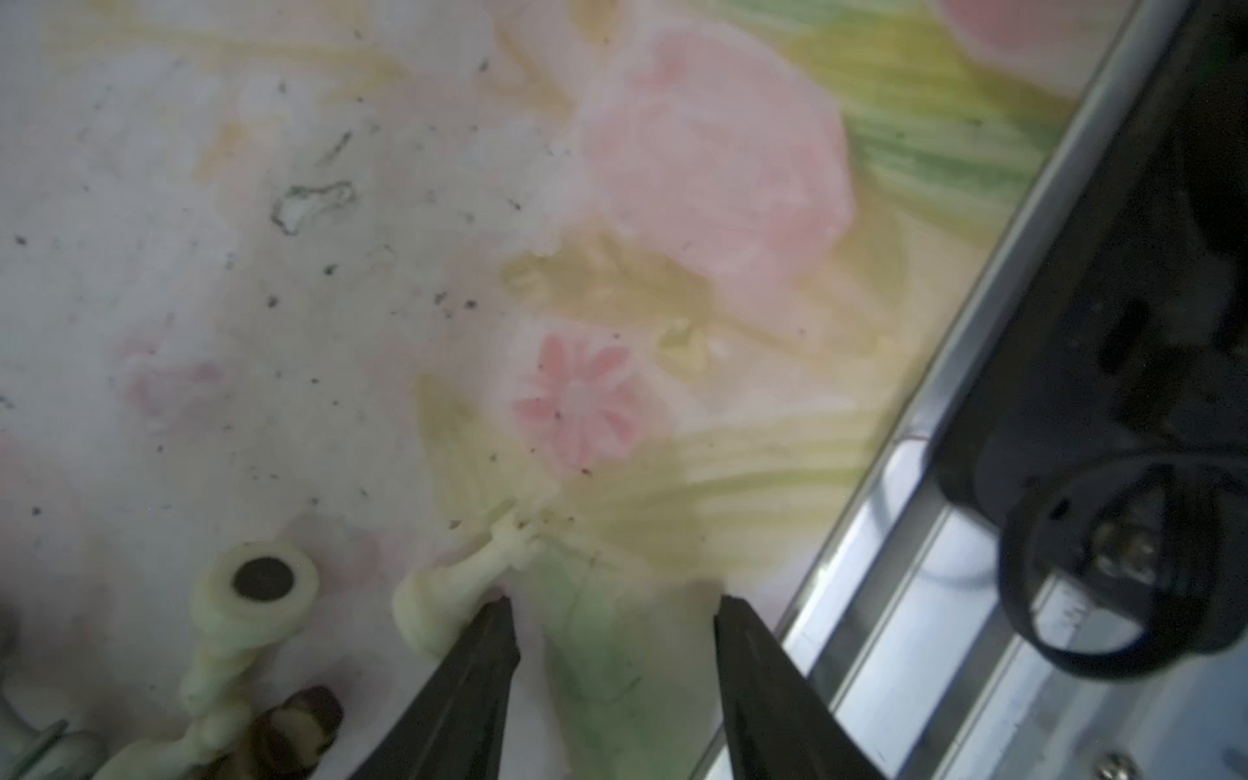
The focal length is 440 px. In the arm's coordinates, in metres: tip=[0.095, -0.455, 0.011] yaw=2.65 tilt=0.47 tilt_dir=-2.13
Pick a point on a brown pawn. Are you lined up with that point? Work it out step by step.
Brown pawn: at (292, 732)
Where the gripper would land: (615, 620)
Offset right in the image ~ -0.064 m
Offset up in the image ~ -0.015 m
Image right, in the arm's axes = (cos(yaw), sin(yaw)) = (cos(2.65), sin(2.65)) = (-0.882, 0.472)
Image up, in the arm's axes = (-sin(yaw), cos(yaw)) = (-0.472, -0.882)
Move = offset right * image right + offset up * image up = -0.064 * (-0.882, 0.472) + (-0.015) * (-0.472, -0.882) = (0.064, -0.017) m
New position = tip + move = (0.095, -0.455) + (0.064, -0.017) = (0.159, -0.472) m
Length of the move = sqrt(0.064**2 + (-0.017)**2) = 0.066 m
Lined up (within 0.02 m)? 0.066 >= 0.02, so no
